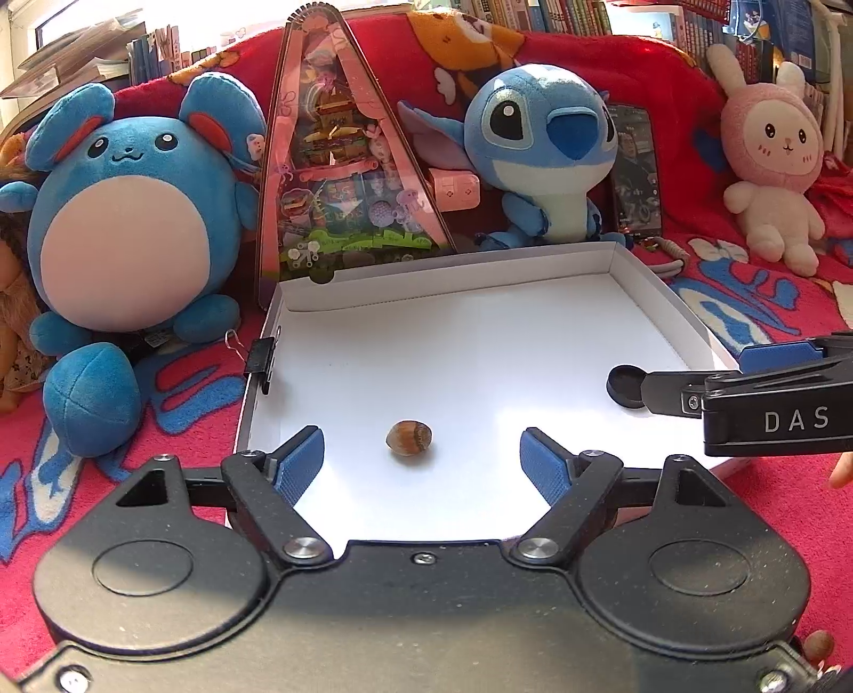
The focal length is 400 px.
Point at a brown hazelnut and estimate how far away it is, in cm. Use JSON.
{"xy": [409, 436], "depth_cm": 20.2}
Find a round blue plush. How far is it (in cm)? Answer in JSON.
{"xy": [133, 229], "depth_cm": 21.8}
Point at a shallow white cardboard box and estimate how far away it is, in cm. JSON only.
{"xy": [453, 277], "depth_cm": 31.9}
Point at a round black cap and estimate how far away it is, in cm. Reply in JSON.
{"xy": [625, 385], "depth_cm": 23.1}
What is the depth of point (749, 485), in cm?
16.7
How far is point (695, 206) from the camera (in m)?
0.407
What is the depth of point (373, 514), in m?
0.182
